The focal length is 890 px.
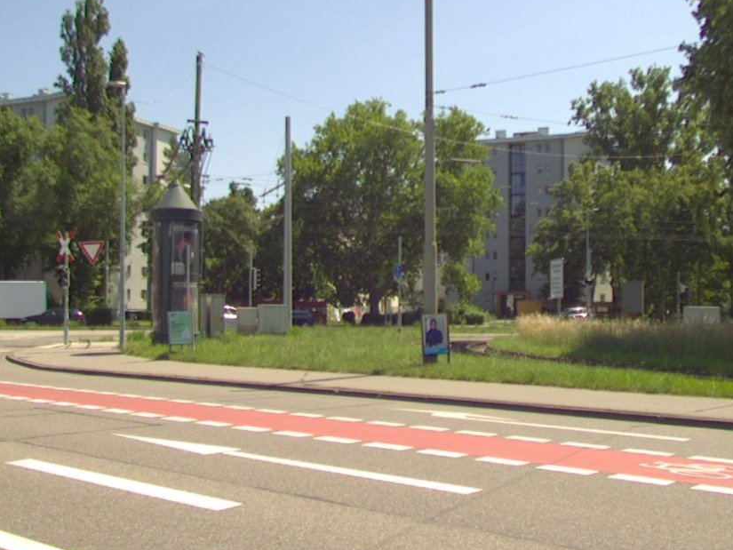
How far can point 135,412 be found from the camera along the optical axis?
41.1 ft

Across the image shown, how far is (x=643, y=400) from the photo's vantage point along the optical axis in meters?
14.1

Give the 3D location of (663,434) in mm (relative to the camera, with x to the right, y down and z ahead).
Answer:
(3576, 1882, 10815)

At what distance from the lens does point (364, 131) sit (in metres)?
72.9

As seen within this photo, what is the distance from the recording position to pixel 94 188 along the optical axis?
65.9 metres

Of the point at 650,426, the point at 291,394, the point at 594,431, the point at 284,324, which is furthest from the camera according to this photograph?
the point at 284,324

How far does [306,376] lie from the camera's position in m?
19.3

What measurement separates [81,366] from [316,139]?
55250mm

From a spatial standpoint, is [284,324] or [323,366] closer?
[323,366]

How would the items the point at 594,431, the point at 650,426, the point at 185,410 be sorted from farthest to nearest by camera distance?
the point at 185,410, the point at 650,426, the point at 594,431

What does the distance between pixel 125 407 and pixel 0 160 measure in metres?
56.9

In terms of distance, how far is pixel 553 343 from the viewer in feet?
91.6

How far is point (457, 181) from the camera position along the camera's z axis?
243ft

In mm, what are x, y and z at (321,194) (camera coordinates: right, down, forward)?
(-3738, -6448, 72898)

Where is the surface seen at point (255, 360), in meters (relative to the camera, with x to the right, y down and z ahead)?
(-2.77, 2.05, 21.91)

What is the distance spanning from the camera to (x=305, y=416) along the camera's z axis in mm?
12481

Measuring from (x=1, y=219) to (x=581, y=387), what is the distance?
6183 centimetres

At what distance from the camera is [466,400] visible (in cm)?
1453

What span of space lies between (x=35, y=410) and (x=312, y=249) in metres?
66.6

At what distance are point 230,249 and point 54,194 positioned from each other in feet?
49.1

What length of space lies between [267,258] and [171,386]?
181ft

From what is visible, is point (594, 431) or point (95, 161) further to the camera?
point (95, 161)
